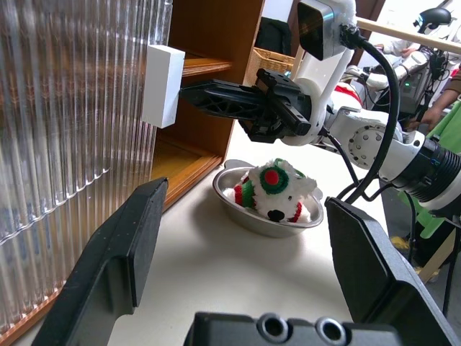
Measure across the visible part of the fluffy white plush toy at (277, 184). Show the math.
Actual size: about 7.0 cm
Edge pixels: (262, 216), (288, 162)
Size in pixels = sqrt((288 - 262)^2 + (216 - 162)^2) = 60 px
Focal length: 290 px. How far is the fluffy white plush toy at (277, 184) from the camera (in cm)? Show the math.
Depth = focal length * actual size / size in pixels = 290 * 7.0 / 60 = 33.8 cm
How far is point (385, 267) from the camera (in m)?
0.07
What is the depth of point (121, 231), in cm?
7.2
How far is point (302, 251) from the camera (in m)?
0.35
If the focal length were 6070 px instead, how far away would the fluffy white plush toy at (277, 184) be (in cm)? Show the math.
Depth = focal length * actual size / size in pixels = 6070 * 7.0 / 60 = 708.2 cm
